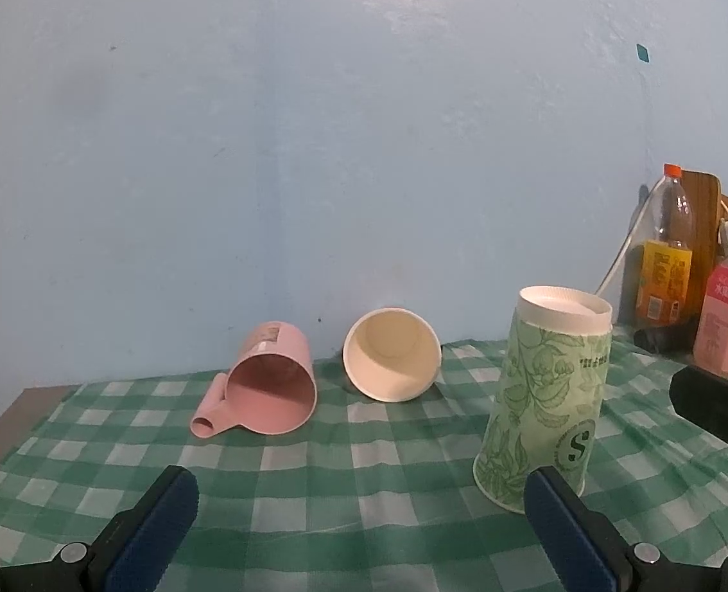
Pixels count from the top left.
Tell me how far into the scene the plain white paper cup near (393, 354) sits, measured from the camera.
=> Close to 389 mm.
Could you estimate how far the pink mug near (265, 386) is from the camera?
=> The camera is 367 mm from the pink mug near (265, 386).
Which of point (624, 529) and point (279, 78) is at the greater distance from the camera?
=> Probably point (279, 78).
